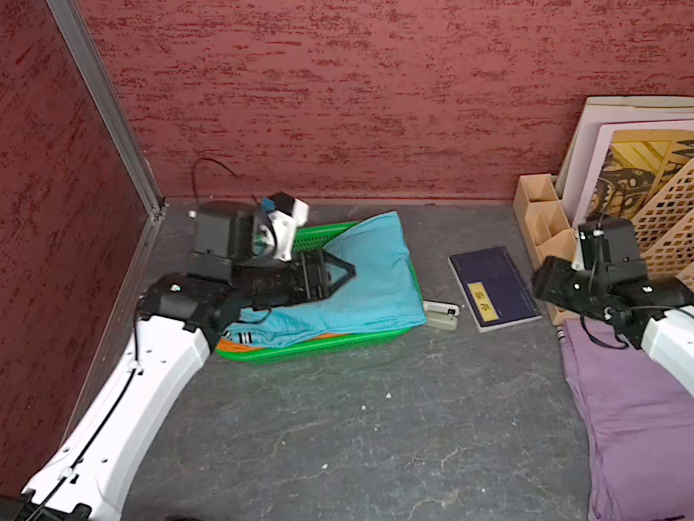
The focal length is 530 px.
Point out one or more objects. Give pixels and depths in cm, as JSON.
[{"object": "pale pink folder", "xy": [604, 117], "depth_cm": 99.4}]
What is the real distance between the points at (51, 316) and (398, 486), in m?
0.641
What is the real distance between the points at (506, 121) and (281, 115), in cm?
46.3
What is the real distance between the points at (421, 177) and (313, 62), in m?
0.364
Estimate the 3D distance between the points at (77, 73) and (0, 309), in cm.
45.4
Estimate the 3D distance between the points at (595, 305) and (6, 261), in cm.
83.4
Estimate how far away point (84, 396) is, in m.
0.982
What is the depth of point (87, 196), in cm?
100.3
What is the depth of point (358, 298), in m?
0.903
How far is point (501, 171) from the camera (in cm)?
120.4
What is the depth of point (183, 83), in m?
1.032
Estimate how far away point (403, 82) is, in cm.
102.1
